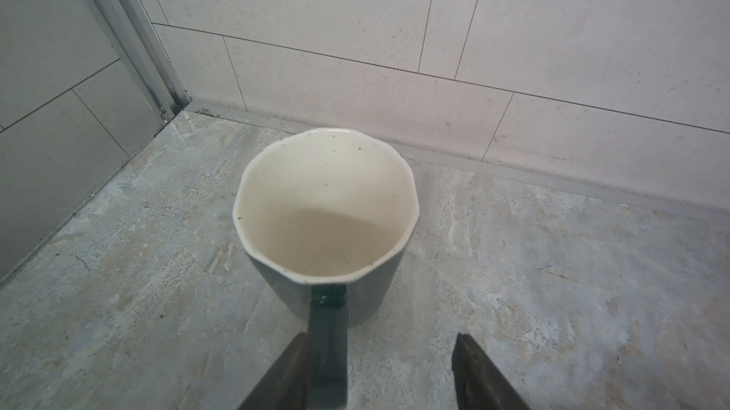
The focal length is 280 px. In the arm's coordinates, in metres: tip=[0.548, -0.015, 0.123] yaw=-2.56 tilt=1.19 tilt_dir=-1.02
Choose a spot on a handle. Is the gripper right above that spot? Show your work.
Handle: at (331, 348)
Where the gripper would land: (365, 395)
Error right in the image ≈ -0.018 m
Error up in the image ≈ 0.002 m
Image right, in the arm's axes = (cos(yaw), sin(yaw)) = (cos(-2.56), sin(-2.56)) = (-0.836, -0.549)
Image up, in the arm's axes = (-sin(yaw), cos(yaw)) = (0.549, -0.836)
Move = error right × image right + error up × image up = -0.018 × (-0.836, -0.549) + 0.002 × (0.549, -0.836) = (0.016, 0.008) m
Target = tip + move = (0.548, -0.015) + (0.016, 0.008) = (0.564, -0.007) m
Length of the move = √(0.016² + 0.008²) = 0.018 m
Lined up (within 0.02 m)? 0.018 < 0.02, so yes
